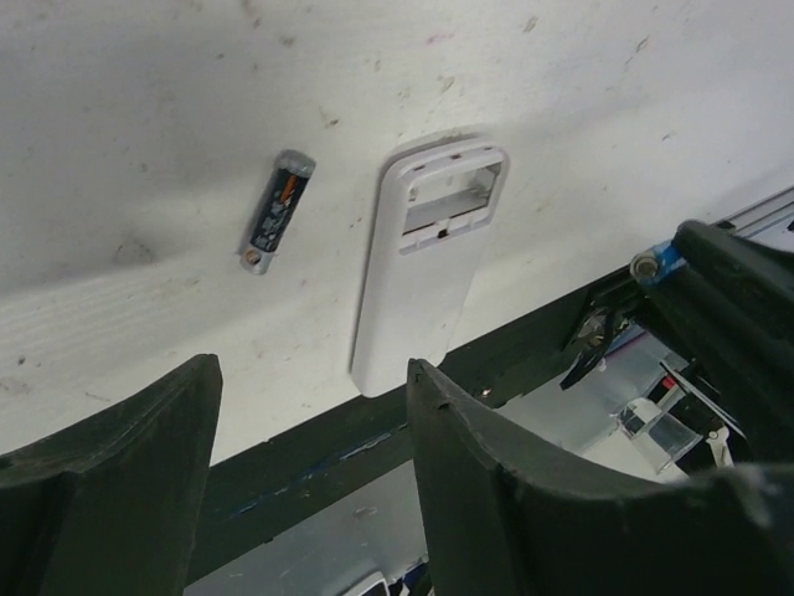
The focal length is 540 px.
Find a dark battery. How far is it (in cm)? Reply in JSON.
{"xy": [295, 167], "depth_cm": 16.2}
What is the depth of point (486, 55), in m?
0.184
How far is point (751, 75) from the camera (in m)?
0.303
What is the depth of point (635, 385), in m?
0.762
